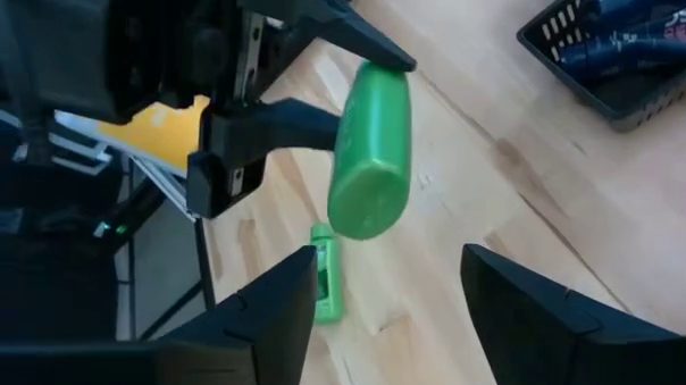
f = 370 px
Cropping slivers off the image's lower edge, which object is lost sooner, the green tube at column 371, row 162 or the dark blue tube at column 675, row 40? the green tube
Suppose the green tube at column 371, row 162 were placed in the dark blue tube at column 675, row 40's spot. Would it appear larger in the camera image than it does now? no
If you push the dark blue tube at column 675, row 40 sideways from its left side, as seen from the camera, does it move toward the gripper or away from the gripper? away from the gripper
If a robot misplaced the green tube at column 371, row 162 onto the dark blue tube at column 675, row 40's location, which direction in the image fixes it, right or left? left
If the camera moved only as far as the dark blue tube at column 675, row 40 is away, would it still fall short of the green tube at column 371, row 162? no
